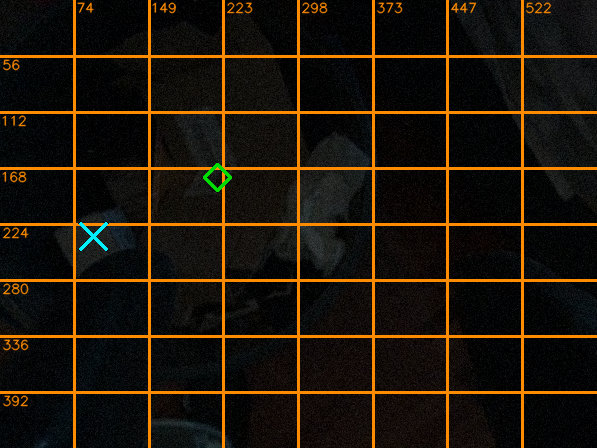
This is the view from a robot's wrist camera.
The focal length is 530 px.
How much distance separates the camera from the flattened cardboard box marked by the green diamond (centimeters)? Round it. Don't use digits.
fifty centimetres

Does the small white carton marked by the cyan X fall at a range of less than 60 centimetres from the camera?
yes

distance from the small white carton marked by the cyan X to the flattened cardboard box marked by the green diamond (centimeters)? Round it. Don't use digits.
thirteen centimetres

